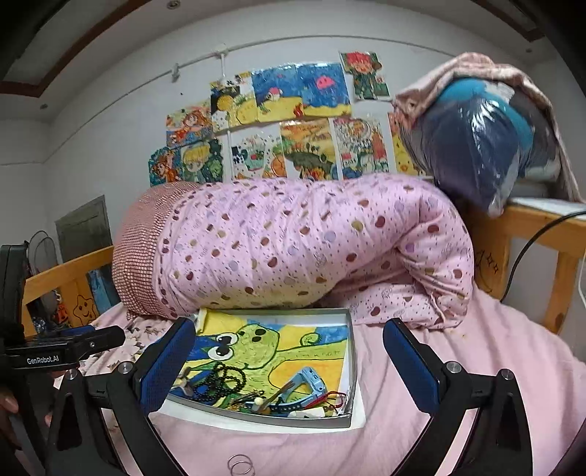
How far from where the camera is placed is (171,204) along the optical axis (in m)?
0.570

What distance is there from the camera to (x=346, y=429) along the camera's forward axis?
20.6 cm

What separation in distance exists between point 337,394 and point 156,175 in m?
1.366

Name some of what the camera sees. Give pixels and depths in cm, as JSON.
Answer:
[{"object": "blue watch", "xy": [308, 385], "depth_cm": 26.4}]

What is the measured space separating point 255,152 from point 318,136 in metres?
0.335

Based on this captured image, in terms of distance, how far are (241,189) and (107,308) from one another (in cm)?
165.5

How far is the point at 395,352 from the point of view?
9.3 centimetres

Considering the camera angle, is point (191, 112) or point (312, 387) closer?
point (312, 387)

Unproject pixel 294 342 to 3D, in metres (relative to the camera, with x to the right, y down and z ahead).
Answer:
(0.010, 0.163, 0.398)

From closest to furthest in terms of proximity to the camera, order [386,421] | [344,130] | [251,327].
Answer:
[386,421], [251,327], [344,130]

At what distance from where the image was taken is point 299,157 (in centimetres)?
105.6

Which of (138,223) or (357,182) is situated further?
(138,223)

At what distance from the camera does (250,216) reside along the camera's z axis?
0.467 meters

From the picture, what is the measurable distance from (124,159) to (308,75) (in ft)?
4.086

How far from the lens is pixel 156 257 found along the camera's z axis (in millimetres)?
482

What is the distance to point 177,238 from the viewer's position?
0.493 metres

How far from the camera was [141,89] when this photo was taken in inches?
37.89

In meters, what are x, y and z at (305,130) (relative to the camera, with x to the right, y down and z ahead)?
(0.082, -0.632, 1.016)
